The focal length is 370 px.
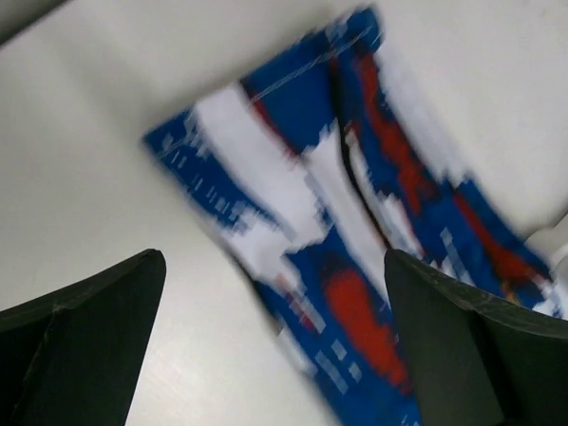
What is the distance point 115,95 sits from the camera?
201 millimetres

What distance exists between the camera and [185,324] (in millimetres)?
238

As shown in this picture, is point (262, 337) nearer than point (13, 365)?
No

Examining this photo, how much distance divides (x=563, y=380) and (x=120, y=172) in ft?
0.69

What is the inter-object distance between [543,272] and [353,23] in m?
0.23

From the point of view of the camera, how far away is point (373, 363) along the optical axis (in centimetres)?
26.5

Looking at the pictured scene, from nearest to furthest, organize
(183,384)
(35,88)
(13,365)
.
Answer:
(13,365) < (35,88) < (183,384)

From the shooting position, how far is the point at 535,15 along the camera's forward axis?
0.26m

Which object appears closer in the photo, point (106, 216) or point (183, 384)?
point (106, 216)

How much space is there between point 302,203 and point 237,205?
42 mm

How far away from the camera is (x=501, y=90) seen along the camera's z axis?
10.48 inches

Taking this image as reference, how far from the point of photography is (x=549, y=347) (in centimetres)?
5.6

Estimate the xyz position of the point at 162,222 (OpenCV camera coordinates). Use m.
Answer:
(-0.072, 0.006, 0.221)

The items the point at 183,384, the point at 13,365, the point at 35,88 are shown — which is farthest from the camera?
the point at 183,384

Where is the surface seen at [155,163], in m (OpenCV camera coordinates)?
(-0.074, -0.028, 0.213)

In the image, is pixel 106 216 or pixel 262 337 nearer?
pixel 106 216

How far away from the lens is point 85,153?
0.667 ft

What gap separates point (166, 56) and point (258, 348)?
7.59 inches

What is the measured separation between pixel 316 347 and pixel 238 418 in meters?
0.08

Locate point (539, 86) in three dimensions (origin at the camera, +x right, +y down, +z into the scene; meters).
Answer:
(0.191, -0.095, 0.275)

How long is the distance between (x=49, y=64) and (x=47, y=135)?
0.119 ft

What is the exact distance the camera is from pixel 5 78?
7.36 inches

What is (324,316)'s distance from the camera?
0.26m
